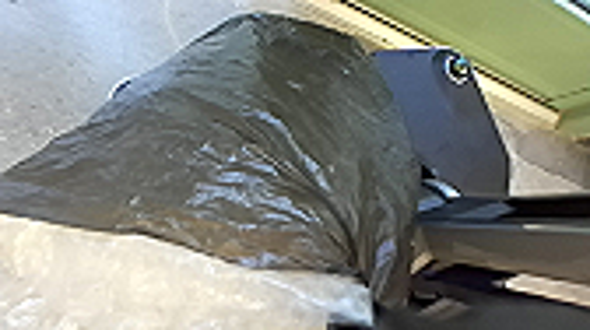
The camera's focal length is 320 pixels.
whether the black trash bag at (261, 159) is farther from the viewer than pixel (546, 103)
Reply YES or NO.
NO

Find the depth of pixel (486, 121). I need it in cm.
61.7 cm

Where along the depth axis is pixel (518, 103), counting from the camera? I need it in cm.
112.0 cm

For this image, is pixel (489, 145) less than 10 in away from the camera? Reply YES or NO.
NO

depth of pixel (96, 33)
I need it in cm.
69.2 cm

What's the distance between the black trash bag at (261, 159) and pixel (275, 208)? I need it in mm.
25 mm

